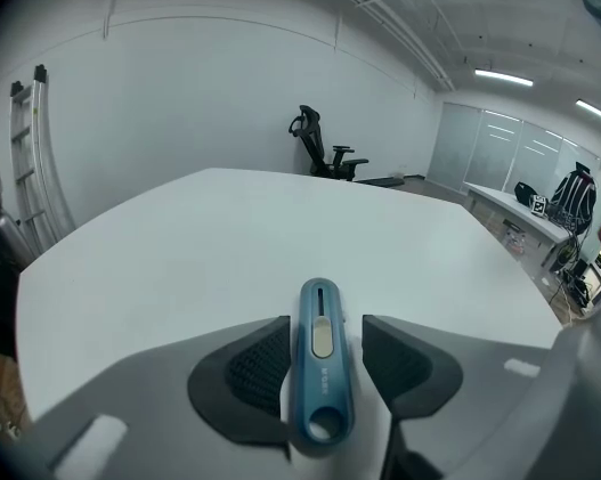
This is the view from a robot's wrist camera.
What distance separates the point at (376, 242) from the camera? A rough figure will do.
0.2 m
How much more distant than the point at (192, 113) is the point at (440, 164)?
1) 2.4 m 2) 1.5 m
1
i need the depth for the point at (322, 148)
1) 9.0 m 2) 3.4 m 3) 2.1 m 4) 5.6 m
3
